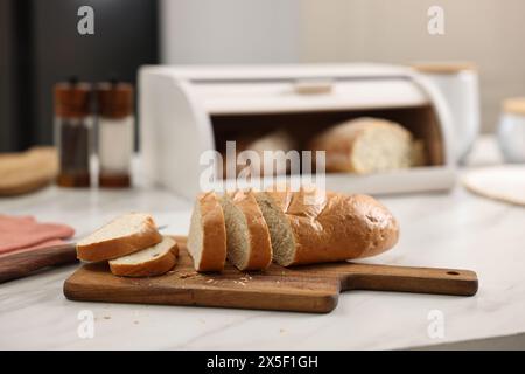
[INFO] physical length of the wooden cutting board located at x=264, y=283: 0.4 m
[INFO] farther of the wooden cutting board located at x=264, y=283 and the glass pepper shaker located at x=74, y=132: the glass pepper shaker
[INFO] distance from the glass pepper shaker located at x=74, y=132 to the wooden cutting board located at x=264, y=283: 0.6 m
